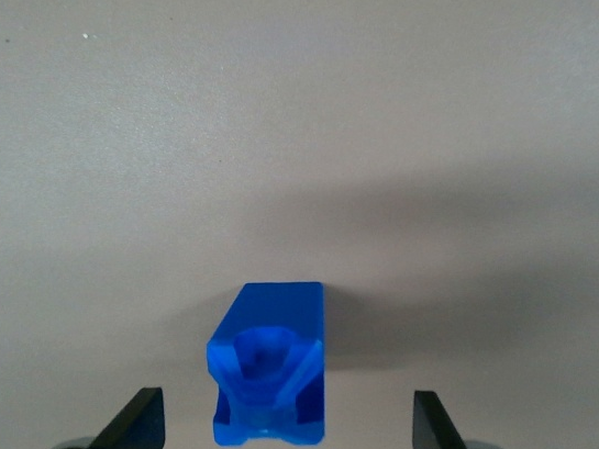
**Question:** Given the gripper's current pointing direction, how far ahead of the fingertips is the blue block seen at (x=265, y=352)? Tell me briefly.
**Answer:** Close to 1.4 centimeters.

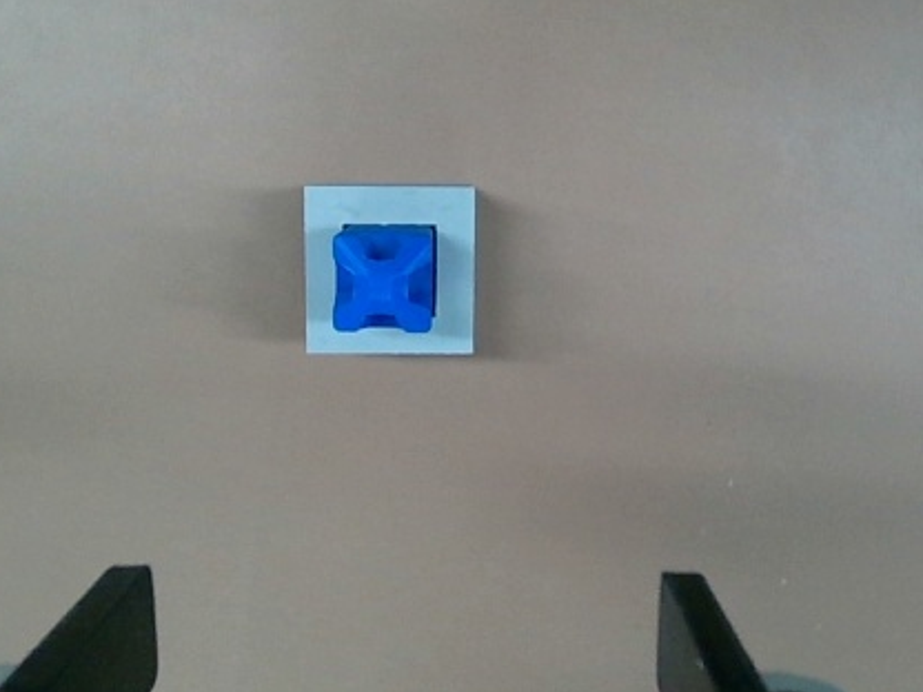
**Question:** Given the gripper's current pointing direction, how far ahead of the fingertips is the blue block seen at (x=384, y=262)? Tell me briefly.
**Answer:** Close to 23.8 centimeters.

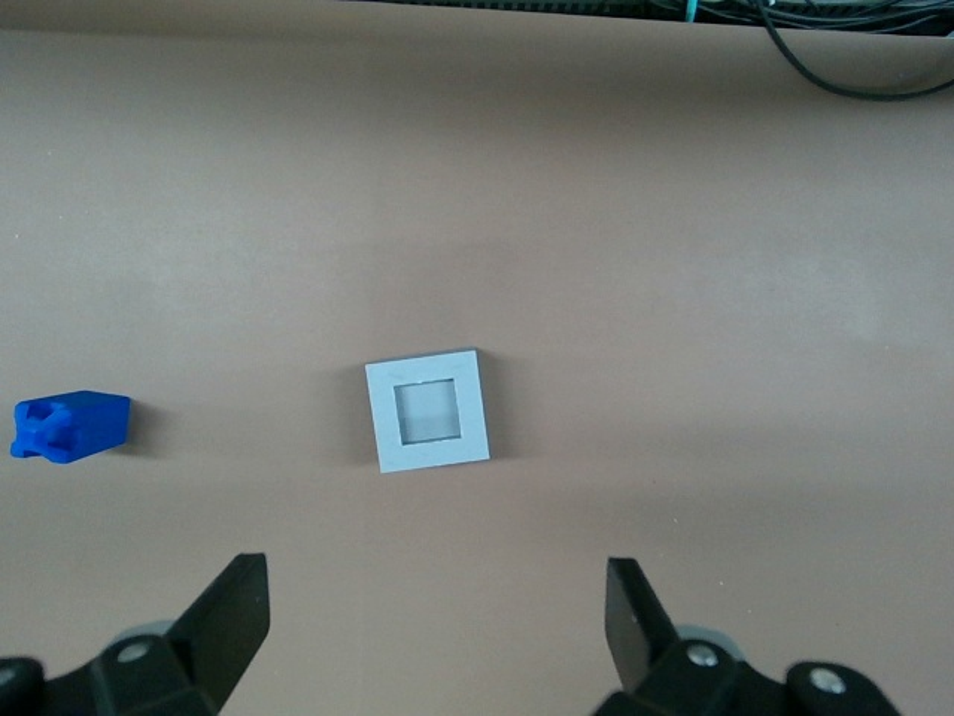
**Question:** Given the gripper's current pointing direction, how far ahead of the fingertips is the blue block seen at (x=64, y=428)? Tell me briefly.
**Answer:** Close to 29.8 centimeters.

